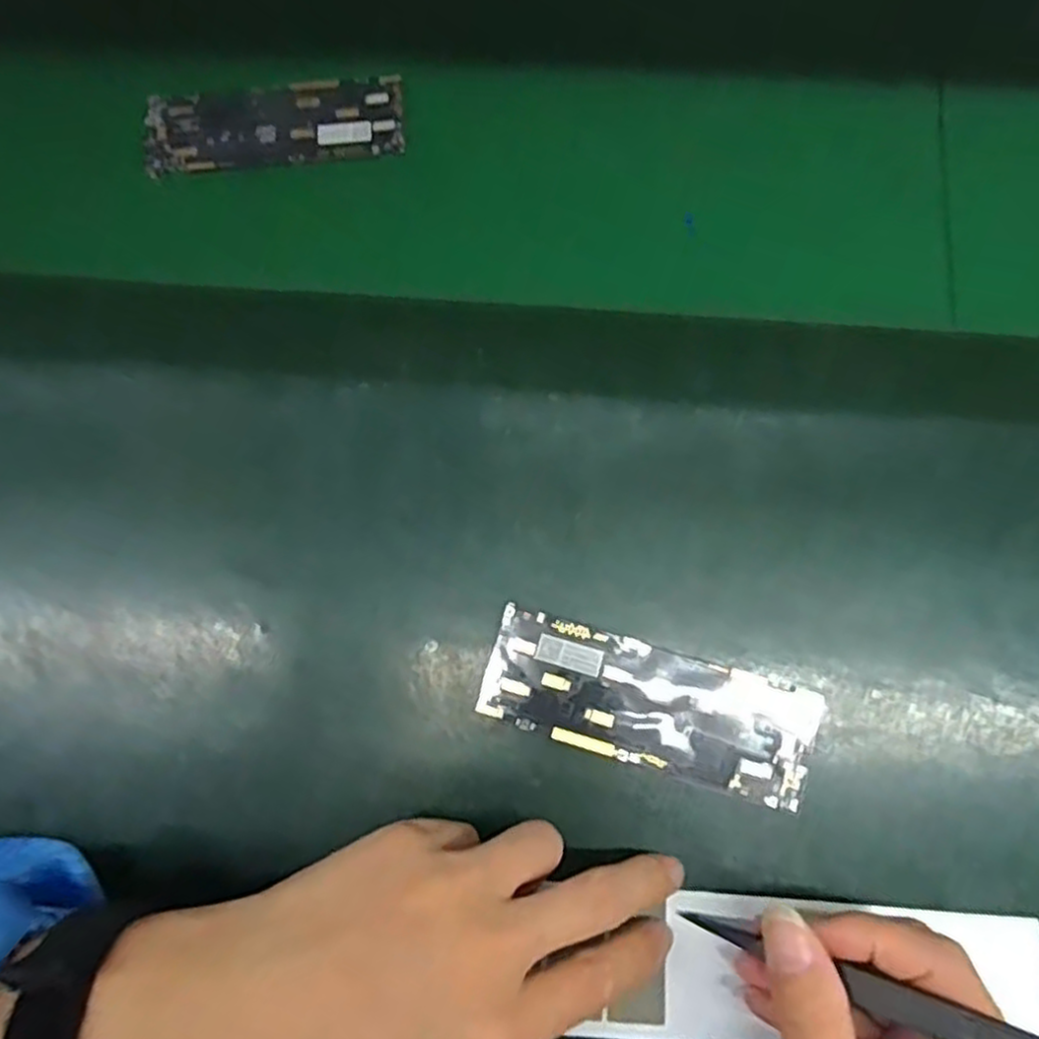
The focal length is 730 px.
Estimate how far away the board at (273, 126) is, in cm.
34.5
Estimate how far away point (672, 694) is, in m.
0.275
